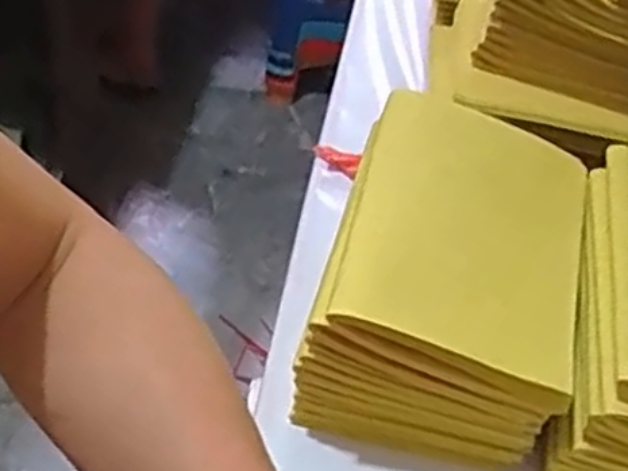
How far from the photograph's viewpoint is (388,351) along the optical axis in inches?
15.91

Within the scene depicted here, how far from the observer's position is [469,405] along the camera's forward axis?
1.387 feet

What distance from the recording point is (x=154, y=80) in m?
2.19

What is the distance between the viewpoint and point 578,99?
57.6 centimetres

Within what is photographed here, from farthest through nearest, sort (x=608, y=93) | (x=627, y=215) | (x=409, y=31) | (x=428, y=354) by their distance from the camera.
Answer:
(x=409, y=31) → (x=608, y=93) → (x=627, y=215) → (x=428, y=354)

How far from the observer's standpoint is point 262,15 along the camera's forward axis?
6.960ft

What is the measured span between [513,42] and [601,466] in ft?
0.88

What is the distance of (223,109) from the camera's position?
2151 millimetres

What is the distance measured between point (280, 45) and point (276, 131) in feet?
0.64

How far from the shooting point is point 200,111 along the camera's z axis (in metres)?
2.15

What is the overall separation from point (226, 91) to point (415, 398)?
1823 mm

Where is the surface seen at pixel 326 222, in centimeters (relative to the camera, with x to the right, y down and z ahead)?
(0.8, -0.9, 61.4)

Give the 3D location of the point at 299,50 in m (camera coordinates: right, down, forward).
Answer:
(-0.033, -0.416, 2.061)

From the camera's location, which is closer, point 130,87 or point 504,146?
point 504,146

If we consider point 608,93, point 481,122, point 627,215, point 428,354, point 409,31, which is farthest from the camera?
point 409,31

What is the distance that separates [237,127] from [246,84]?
129 millimetres

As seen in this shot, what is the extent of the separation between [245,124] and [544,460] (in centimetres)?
173.9

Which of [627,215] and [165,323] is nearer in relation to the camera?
[165,323]

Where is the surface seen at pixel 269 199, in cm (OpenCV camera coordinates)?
(-9.3, -7.6, 190.9)

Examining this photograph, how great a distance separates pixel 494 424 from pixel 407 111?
0.17m

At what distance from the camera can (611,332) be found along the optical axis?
0.40 metres

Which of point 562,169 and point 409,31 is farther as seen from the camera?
point 409,31

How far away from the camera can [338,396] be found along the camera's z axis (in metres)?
0.45
